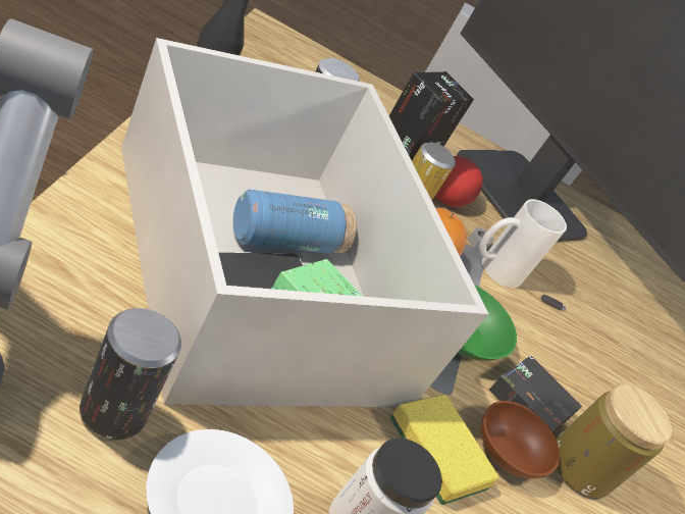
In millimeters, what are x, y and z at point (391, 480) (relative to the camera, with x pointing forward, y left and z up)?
(734, -43, -198)

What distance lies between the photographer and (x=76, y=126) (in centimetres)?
212.1

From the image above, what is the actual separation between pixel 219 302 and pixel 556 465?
1.519 ft

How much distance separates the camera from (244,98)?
1058 mm

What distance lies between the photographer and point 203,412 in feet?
2.74

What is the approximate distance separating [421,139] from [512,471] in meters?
0.47

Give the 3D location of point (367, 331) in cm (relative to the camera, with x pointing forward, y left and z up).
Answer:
(82.7, -2.5, -7.5)

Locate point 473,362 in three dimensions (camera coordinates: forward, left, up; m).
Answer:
(1.071, -0.168, -0.135)

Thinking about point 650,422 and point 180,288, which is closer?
point 180,288

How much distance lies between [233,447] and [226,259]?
26.3 cm

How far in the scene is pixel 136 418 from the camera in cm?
75.1

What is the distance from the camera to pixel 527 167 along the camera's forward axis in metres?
1.42

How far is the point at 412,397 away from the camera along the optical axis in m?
0.95

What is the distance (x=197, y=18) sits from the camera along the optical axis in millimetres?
2780

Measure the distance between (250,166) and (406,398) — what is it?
15.86 inches

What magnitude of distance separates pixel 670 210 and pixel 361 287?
478 mm

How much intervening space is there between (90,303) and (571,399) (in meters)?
0.60

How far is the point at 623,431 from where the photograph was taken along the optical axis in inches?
36.30

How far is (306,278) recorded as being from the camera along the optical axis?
97.1 centimetres
